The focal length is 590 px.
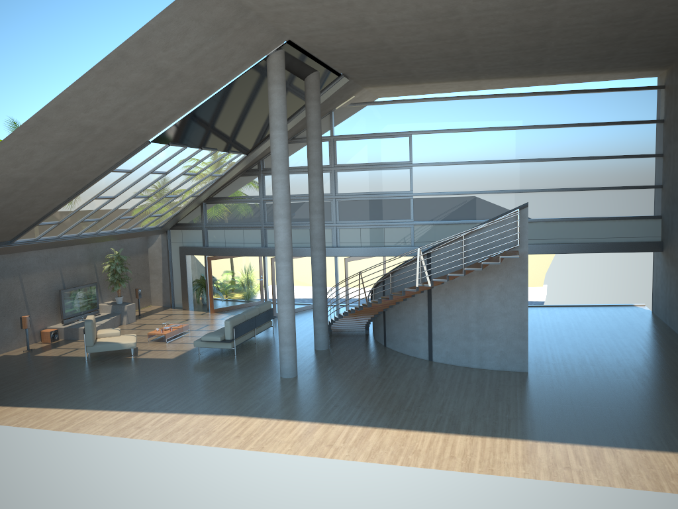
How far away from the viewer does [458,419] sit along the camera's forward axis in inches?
399

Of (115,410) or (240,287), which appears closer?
(115,410)

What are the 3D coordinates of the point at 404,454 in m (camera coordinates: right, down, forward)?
(0.98, 3.01, 8.86)

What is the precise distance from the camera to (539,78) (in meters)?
17.2

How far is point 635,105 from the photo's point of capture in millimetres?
16954

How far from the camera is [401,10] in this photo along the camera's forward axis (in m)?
10.4

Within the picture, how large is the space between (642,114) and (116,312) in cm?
1714

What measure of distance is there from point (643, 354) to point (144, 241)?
16641mm

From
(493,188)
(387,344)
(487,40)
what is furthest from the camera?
(493,188)

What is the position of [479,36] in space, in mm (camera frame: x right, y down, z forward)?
(2938, -4556, 12261)

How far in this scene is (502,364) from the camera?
41.9 ft

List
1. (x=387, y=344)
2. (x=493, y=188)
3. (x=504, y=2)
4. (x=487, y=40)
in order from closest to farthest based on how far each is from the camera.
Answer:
(x=504, y=2), (x=487, y=40), (x=387, y=344), (x=493, y=188)

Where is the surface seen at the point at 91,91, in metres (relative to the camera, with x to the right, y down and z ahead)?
(-4.17, -2.74, 9.91)

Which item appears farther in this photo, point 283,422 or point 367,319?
point 367,319

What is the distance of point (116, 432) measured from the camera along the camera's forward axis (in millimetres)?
10061

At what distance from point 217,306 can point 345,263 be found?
515 cm

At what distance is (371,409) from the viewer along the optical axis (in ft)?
35.2

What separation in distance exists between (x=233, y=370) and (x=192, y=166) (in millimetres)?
6011

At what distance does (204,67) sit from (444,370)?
803 cm

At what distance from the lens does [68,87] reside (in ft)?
30.9

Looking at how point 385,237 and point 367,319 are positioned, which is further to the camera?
point 385,237

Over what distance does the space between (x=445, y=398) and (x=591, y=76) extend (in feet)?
37.0

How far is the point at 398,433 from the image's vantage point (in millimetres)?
9618
